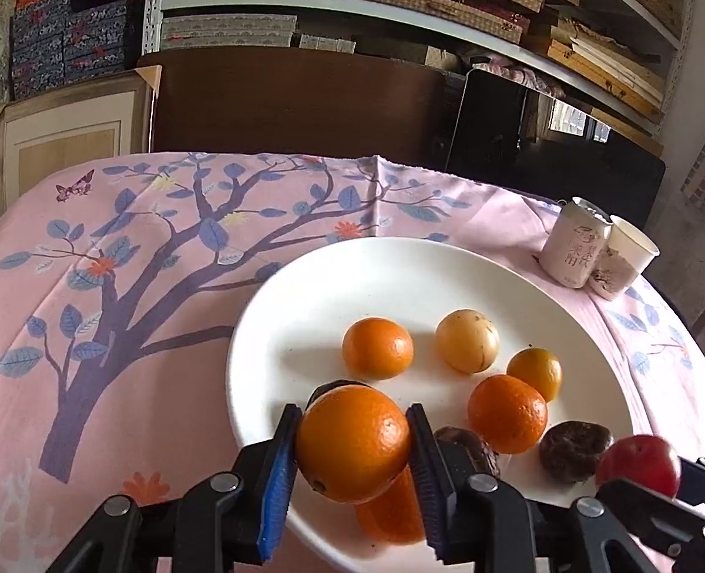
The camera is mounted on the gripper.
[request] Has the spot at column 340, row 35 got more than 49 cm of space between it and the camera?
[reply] yes
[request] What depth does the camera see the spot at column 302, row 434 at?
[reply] About 0.099 m from the camera.
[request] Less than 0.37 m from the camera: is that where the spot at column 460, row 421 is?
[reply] yes
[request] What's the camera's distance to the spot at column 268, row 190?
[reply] The camera is 0.378 m from the spot at column 268, row 190.
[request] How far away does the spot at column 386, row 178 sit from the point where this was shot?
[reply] Maybe 0.462 m.
